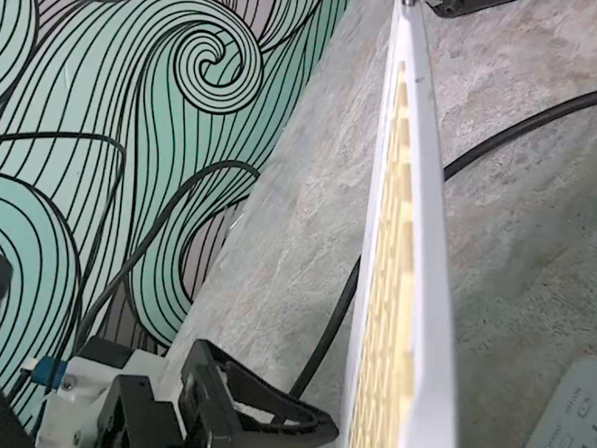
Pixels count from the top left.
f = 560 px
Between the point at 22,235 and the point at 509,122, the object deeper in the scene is the point at 22,235.
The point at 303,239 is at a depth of 0.476m.
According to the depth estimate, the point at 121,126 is 0.607m from the camera.
